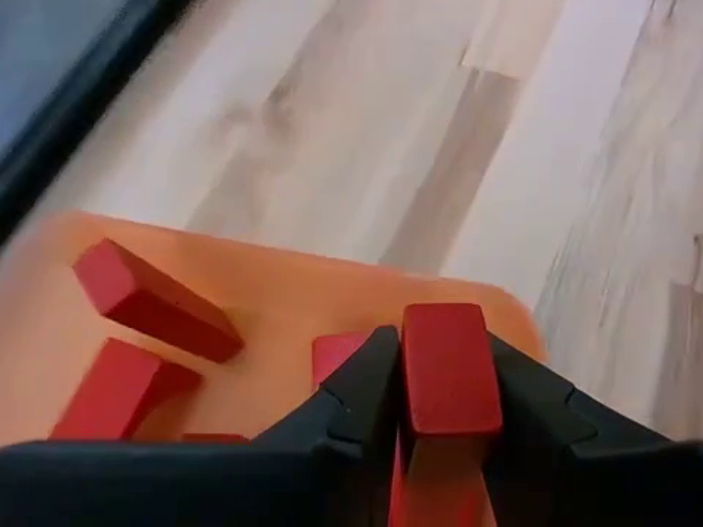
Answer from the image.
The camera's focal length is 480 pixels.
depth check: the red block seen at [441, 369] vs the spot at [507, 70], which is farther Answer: The spot at [507, 70] is deeper.
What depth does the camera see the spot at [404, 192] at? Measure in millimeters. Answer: Its depth is about 231 mm.
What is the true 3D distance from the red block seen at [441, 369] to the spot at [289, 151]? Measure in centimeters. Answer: It comes to 20.1 cm.
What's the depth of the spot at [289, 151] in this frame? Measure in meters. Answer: Depth: 0.258 m.
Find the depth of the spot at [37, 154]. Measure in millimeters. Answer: Roughly 277 mm.
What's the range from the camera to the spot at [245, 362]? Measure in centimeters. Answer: It's roughly 21.6 cm from the lens.
